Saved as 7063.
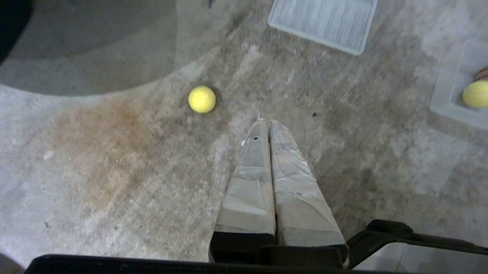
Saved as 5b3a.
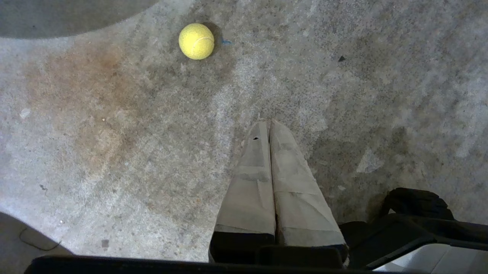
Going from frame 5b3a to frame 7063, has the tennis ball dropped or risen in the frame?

dropped

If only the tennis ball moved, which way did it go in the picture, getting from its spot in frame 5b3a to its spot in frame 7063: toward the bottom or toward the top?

toward the bottom

